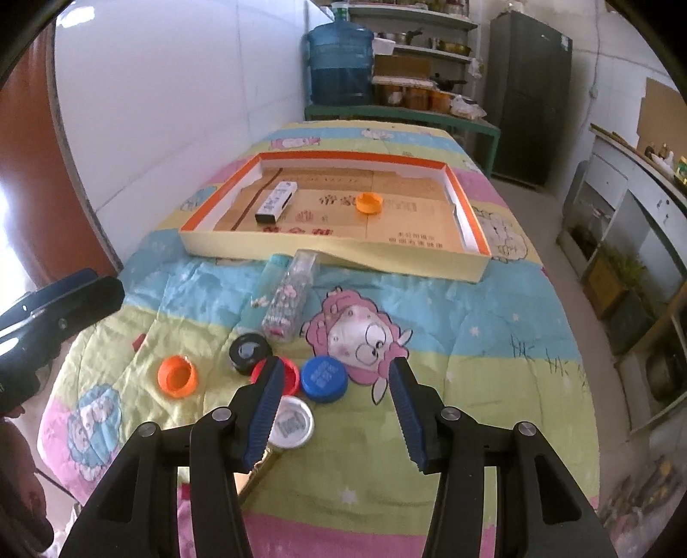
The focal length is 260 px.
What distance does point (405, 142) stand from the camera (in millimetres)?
517

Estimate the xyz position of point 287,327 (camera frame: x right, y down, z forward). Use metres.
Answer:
(-0.034, 0.023, 0.176)

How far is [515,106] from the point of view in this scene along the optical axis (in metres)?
1.223

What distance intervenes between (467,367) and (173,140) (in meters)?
0.471

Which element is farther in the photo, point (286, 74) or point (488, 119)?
point (488, 119)

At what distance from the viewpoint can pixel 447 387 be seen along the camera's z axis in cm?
15.9

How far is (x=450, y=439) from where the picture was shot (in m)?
0.066

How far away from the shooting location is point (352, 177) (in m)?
0.359

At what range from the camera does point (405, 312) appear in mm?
200

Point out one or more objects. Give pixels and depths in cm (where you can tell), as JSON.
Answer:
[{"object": "tray", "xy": [468, 262], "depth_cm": 20.6}, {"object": "teal case", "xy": [266, 288], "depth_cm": 20.6}, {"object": "quilted table", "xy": [494, 344], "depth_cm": 17.9}, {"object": "white box", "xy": [277, 202], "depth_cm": 28.9}, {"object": "clear bottle", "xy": [290, 301]}]

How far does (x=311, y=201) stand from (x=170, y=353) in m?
0.231

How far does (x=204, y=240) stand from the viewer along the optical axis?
230 millimetres

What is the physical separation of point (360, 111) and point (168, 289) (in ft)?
3.246

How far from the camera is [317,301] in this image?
0.686 ft

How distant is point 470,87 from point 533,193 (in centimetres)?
97.6

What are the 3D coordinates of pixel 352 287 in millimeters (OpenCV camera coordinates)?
(11, -5, 218)

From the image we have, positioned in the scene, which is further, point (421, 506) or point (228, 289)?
point (228, 289)

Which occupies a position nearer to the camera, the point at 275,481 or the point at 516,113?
the point at 275,481
